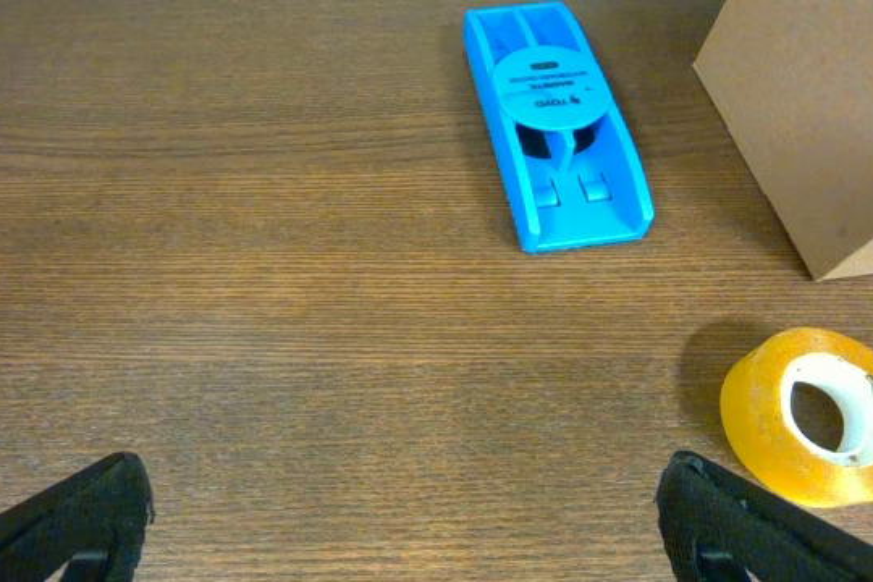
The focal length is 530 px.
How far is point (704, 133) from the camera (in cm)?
25.2
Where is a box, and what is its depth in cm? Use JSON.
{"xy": [809, 65], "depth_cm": 19.6}
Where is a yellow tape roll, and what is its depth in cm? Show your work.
Pixel: (867, 471)
Endpoints: (823, 330), (823, 506)
Span in pixels = 506 − 330 = 176 px
Real span ≈ 5.8 cm
Distance from the camera = focal length × real span ÷ span in pixels = 530 × 5.8 ÷ 176 = 17.5 cm
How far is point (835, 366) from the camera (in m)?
0.176
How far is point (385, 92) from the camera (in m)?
0.273
